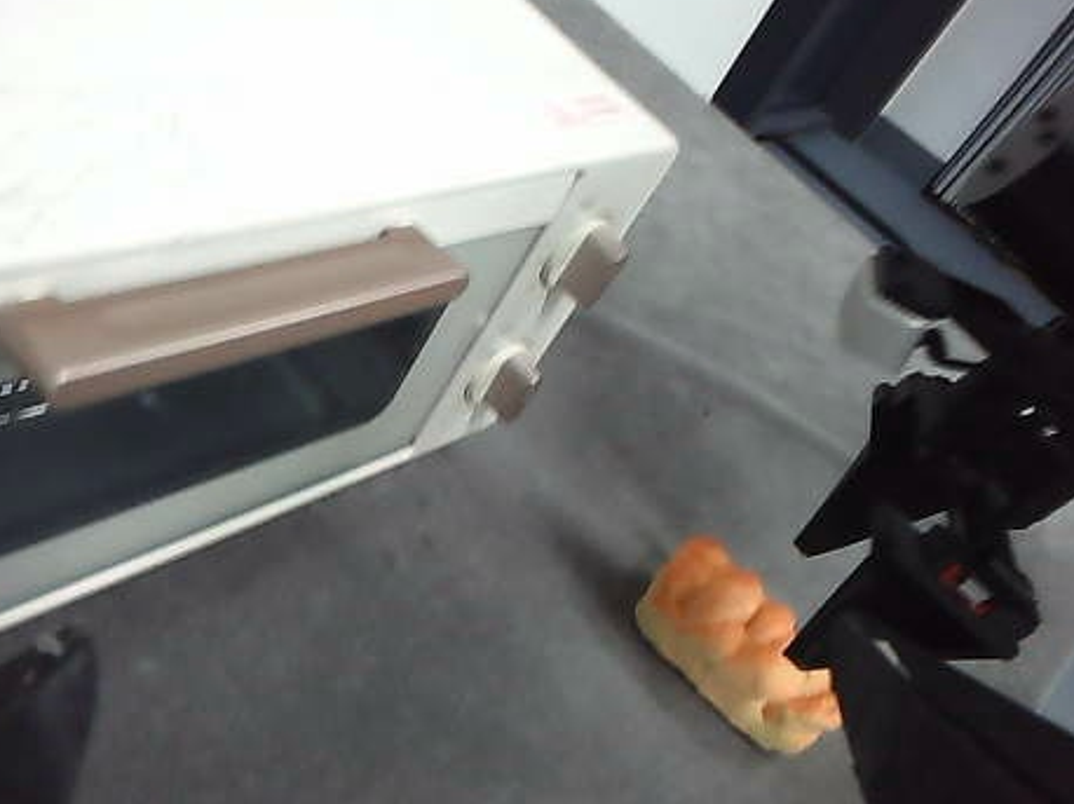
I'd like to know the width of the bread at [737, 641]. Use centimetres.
about 5.7 centimetres
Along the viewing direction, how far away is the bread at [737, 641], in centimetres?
about 48.3 centimetres
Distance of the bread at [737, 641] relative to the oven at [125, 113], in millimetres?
about 347 millimetres
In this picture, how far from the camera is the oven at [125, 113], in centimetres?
about 28.2 centimetres
